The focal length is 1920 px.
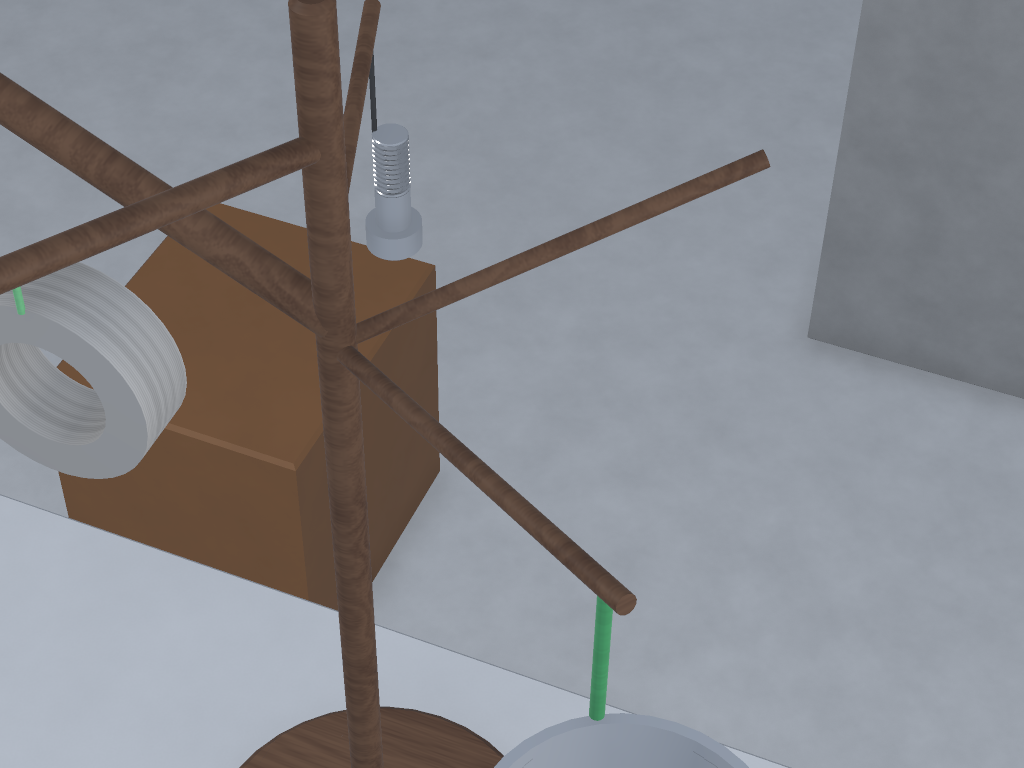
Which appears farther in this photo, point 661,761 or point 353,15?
point 353,15

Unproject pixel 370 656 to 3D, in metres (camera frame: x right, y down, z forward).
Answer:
(-0.047, 0.090, 0.638)

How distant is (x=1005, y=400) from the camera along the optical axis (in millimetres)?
2151

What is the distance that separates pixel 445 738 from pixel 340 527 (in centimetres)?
19.6

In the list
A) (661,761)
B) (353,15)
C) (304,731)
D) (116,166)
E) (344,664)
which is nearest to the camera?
(661,761)

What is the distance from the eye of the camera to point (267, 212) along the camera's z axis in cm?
236.9

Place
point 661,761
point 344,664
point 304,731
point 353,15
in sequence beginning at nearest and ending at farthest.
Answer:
point 661,761
point 344,664
point 304,731
point 353,15

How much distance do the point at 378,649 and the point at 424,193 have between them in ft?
5.346

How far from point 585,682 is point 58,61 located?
4.026ft

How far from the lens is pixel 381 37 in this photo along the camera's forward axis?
263.7cm

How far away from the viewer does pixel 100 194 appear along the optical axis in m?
2.390

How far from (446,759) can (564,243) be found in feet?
0.947

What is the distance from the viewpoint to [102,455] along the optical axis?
0.459 metres

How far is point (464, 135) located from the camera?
2.483 meters

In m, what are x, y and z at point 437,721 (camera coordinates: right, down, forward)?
(-0.030, 0.134, 0.765)

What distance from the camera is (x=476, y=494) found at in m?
2.042

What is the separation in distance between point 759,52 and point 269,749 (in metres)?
2.007

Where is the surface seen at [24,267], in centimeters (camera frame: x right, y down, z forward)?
(-10.7, -2.6, 42.3)

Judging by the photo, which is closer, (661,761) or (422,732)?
(661,761)

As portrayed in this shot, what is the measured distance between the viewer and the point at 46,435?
0.464m

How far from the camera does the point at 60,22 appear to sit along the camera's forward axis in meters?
2.653

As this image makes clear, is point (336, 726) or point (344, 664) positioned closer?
point (344, 664)

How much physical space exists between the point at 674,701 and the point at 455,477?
362mm
